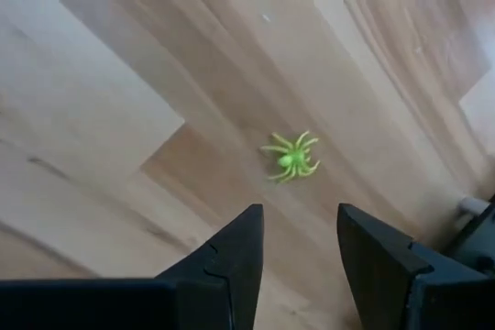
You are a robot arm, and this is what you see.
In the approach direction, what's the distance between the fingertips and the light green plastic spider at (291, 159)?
2.5 inches along the approach axis.
